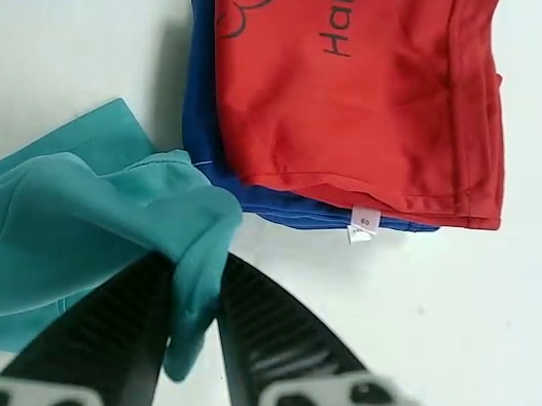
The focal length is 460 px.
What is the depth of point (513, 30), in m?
0.372
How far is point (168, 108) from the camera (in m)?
0.300
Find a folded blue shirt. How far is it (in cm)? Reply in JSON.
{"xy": [201, 95], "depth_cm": 25.8}
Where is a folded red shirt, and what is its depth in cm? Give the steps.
Pixel: (347, 84)
Edges: (216, 81), (500, 104)
Size in the image = √((500 - 216)² + (104 - 81)²) = 285 px
Real size ≈ 15.4 cm
Depth = focal length × real size / size in the image = 460 × 15.4 / 285 = 24.9 cm
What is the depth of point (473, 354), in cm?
31.5
